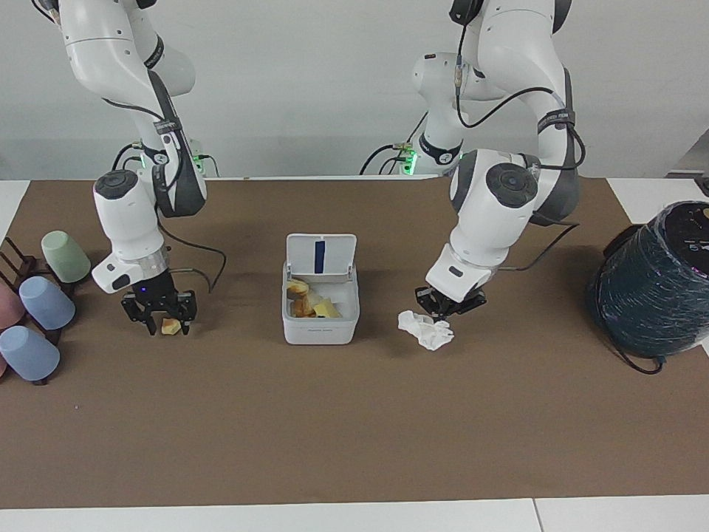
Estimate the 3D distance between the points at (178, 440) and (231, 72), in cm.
132.2
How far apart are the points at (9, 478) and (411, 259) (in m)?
0.916
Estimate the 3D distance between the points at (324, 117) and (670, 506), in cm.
157.8
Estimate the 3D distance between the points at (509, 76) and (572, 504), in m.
0.732
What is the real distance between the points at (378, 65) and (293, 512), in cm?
149.2
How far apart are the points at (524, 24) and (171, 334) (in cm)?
84.3
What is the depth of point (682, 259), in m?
0.786
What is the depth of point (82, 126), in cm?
182.3
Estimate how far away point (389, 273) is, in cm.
106.7
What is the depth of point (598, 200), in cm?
121.9
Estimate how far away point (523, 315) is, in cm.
100.1
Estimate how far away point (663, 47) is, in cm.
166.7
